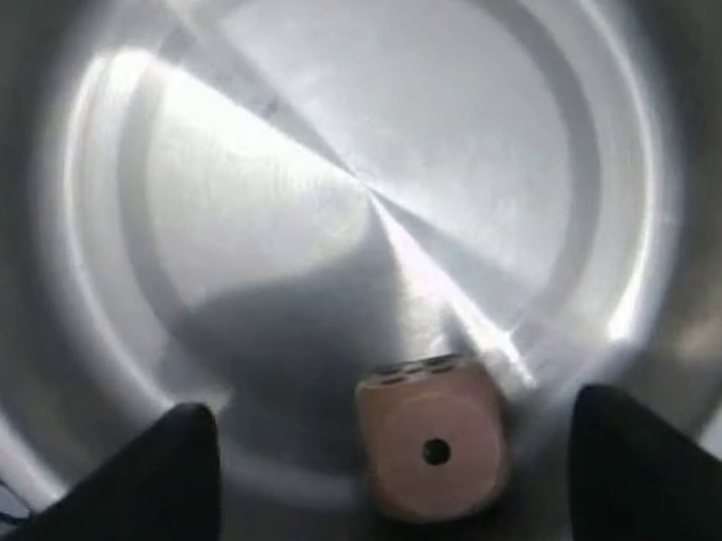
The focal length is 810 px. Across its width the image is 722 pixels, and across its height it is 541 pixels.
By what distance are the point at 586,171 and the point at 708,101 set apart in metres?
0.031

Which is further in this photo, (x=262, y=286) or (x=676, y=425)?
(x=262, y=286)

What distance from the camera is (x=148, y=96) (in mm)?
193

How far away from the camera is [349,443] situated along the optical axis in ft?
0.632

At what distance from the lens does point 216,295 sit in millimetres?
193

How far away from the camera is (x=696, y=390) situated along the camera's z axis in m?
0.164

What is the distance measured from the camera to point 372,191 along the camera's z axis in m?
0.196

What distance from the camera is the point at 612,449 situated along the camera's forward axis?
101 millimetres

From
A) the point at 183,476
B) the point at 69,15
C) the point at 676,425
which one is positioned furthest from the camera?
the point at 69,15

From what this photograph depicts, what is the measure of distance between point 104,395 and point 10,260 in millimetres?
36

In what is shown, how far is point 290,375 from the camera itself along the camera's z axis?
19.3cm

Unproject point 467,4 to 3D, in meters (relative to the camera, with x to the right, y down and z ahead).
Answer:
(0.026, -0.065, 0.197)

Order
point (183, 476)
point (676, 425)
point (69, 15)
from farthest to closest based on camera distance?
point (69, 15)
point (676, 425)
point (183, 476)

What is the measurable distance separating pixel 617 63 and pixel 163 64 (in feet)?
0.354

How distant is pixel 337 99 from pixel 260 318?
2.20 inches

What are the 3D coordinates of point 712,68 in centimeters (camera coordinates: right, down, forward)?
(7.5, -4.3, 17.3)

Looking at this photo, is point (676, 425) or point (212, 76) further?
point (212, 76)

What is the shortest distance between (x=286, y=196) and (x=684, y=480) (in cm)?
12.6

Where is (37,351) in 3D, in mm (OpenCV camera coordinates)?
(-69, 17, 174)

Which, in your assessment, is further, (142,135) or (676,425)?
(142,135)

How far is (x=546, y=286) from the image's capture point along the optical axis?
0.641 ft

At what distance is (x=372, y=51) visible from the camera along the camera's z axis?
0.196 meters
